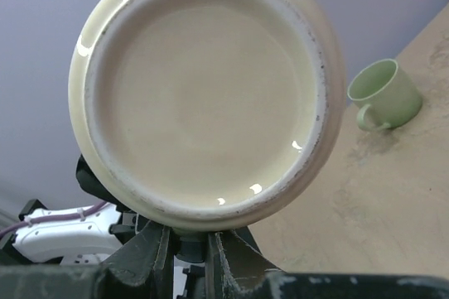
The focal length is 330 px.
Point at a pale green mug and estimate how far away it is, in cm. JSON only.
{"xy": [388, 100], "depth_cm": 52.0}
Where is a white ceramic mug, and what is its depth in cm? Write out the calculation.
Location: (208, 79)
Edges: (70, 99), (345, 99)
Size in the image = 345 − 70 = 275 px
Actual size ≈ 7.9 cm
Distance from the camera = focal length × actual size ÷ size in the image = 330 × 7.9 ÷ 275 = 9.5 cm
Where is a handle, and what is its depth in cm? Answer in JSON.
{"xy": [363, 122], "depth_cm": 52.5}
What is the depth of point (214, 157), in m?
0.098
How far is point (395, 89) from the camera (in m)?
0.510
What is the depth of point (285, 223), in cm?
64.4
